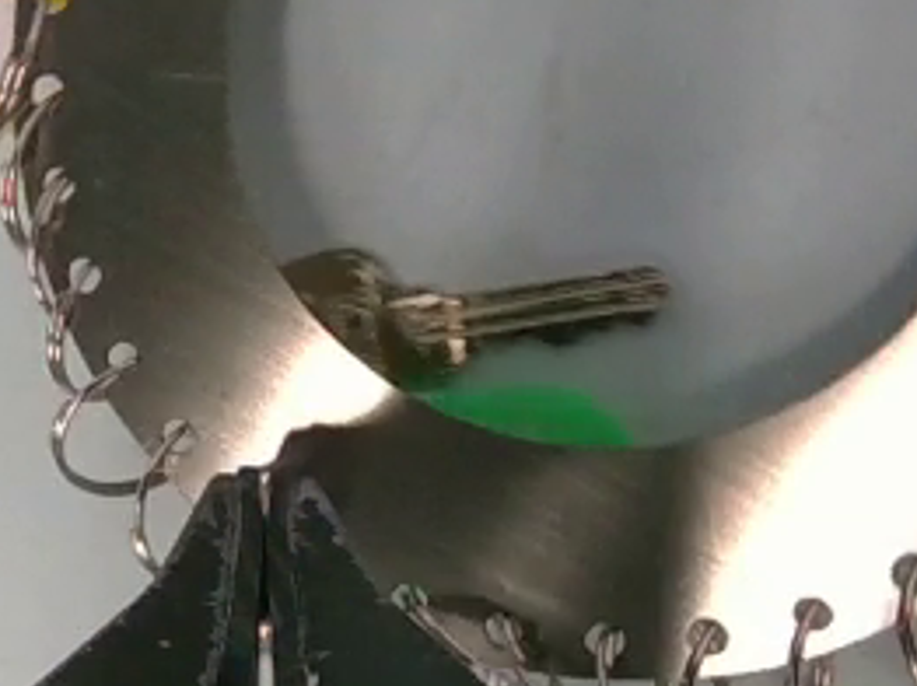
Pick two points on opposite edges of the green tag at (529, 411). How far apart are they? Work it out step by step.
Real size ≈ 2.5 cm
Endpoints: (429, 395), (625, 428)
Size in the image = sqrt((625 - 429)^2 + (428 - 395)^2) = 199 px
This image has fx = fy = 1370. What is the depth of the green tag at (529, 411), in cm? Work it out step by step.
Distance = focal length * real size / size in the image = 1370 * 2.5 / 199 = 17.2 cm
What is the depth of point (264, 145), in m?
0.185
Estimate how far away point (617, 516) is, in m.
0.163
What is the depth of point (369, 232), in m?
0.181
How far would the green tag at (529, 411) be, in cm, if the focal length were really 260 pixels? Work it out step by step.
Distance = focal length * real size / size in the image = 260 * 2.5 / 199 = 3.3 cm
